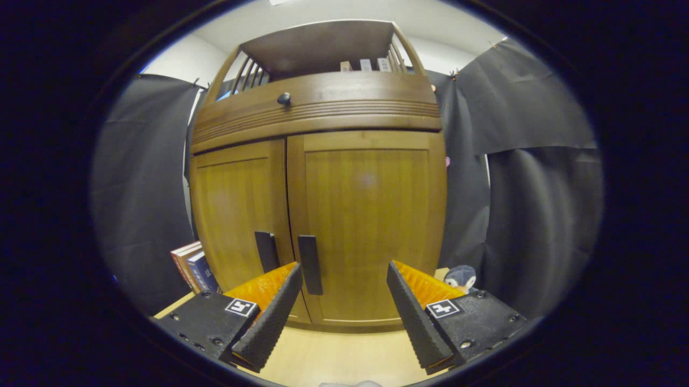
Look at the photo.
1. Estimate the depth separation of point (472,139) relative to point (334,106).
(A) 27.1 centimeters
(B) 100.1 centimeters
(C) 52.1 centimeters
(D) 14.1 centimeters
C
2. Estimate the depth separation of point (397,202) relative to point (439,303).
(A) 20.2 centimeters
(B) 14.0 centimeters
A
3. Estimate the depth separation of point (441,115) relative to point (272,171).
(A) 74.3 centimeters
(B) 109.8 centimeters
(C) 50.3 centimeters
C
